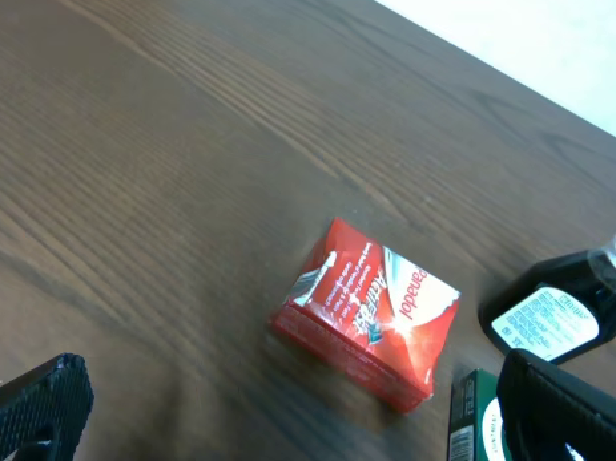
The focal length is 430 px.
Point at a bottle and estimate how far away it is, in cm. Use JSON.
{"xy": [560, 312], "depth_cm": 23.1}
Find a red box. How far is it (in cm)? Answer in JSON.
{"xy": [367, 310], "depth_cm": 21.9}
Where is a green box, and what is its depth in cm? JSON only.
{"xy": [476, 440], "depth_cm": 20.3}
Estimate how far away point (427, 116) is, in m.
0.42
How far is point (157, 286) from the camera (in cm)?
23.1
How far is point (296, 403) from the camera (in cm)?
21.4
